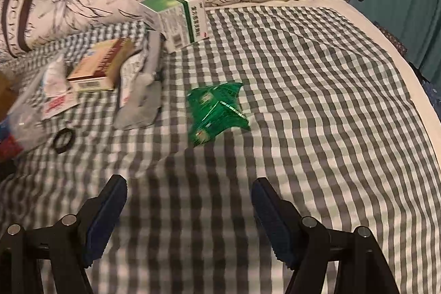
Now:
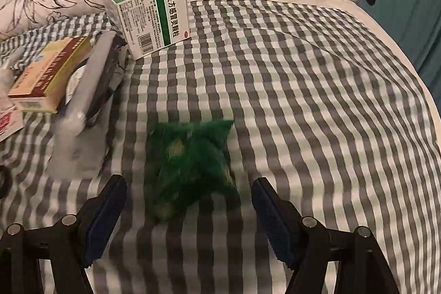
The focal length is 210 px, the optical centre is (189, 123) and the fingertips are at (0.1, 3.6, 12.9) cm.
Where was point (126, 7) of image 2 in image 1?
[164, 15]
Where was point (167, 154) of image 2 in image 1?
[201, 100]
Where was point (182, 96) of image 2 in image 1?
[206, 73]
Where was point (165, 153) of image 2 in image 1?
[200, 100]
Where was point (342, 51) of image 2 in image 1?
[322, 38]
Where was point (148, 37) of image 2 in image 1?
[179, 36]
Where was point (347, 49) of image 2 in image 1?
[327, 36]
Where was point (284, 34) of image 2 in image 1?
[277, 30]
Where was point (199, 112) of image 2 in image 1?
[219, 82]
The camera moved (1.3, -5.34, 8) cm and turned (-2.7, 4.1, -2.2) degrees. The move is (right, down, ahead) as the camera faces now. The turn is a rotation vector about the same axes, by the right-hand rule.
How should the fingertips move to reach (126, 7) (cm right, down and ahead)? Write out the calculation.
Match in image 1: (164, 15)
Lens distortion: too large to triangulate
Estimated depth ≈ 17.2 cm
Right of the camera ≈ -6.0 cm
Down from the camera ≈ -11.2 cm
Offset = (right, down, depth) - fingertips = (-6.0, -11.2, 17.2) - (0.1, 3.6, 12.9) = (-6.1, -14.8, 4.3) cm
If I closed now, would that point be between the fingertips? no
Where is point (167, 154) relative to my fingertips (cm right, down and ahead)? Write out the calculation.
Match in image 1: (201, 100)
Lens distortion: small
Corrected for the turn = (201, 100) rotated by (2.7, -4.1, 2.2) degrees = (187, 90)
Shift in y = 90 - 154 = -64 px
Pixels from centre = 90 - 123 = -33 px
Depth = (focal length · move down - pixels from centre · move ahead) / shift = (210 · (-5.34) - (-33) · 8) / (-64) = (-1121.4 - (-264)) / (-64) = -857.4 / (-64) = 13.4 cm
Right of the camera = (x - centre x) · depth / focal length = (167 - 189) · 13.4 / 210 = -1.4 cm
Down from the camera = (y - centre y) · depth / focal length = (154 - 123) · 13.4 / 210 = 2.0 cm
Offset = (right, down, depth) - fingertips = (-1.4, 2.0, 13.4) - (0.1, 3.6, 12.9) = (-1.5, -1.6, 0.5) cm
If I closed now, would that point be between the fingertips? maybe
